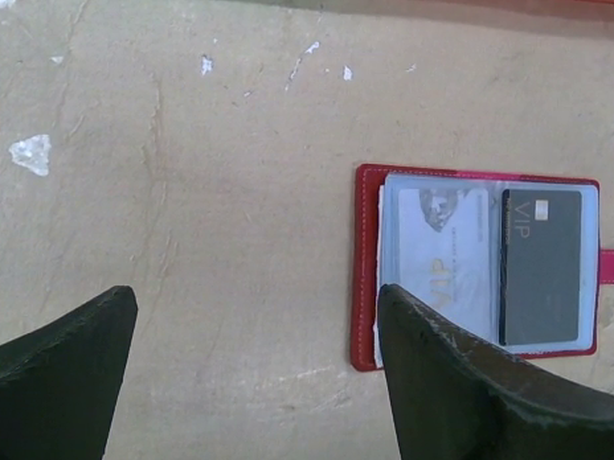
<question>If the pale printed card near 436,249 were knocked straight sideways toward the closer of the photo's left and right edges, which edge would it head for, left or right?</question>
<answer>Right.</answer>
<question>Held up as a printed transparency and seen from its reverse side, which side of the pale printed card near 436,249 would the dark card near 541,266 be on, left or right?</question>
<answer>Left.</answer>
